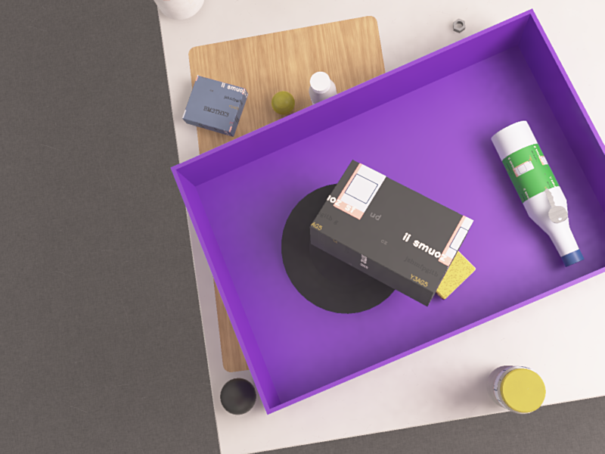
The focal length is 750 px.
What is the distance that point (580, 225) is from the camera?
1.184m

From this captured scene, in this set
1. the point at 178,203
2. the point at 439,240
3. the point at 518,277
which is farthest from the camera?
the point at 178,203

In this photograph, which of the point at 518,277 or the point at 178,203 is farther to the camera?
the point at 178,203

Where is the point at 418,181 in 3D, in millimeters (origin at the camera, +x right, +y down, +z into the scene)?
(190, -73, 1227)

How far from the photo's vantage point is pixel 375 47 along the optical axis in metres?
1.278

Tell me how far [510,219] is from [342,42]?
1.349 feet

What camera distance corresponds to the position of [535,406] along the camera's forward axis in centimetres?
101.0

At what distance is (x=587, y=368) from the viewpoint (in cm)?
115.0

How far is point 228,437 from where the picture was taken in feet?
3.921

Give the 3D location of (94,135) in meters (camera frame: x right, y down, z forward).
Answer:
(-0.582, -0.257, 2.100)

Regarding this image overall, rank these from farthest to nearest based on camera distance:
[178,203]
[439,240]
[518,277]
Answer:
[178,203] > [518,277] > [439,240]

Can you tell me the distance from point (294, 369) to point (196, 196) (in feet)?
1.064

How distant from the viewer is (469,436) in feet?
6.057

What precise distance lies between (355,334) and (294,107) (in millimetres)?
396

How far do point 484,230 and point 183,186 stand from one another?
1.578ft

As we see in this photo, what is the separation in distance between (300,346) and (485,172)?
0.409m

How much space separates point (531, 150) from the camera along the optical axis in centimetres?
115.5

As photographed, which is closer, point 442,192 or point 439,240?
point 439,240

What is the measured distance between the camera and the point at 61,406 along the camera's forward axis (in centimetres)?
197.9

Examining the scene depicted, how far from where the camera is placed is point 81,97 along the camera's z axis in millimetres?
2124

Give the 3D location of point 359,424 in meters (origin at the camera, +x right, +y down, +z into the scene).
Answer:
(0.089, 0.309, 1.175)

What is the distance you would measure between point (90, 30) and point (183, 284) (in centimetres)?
78.9
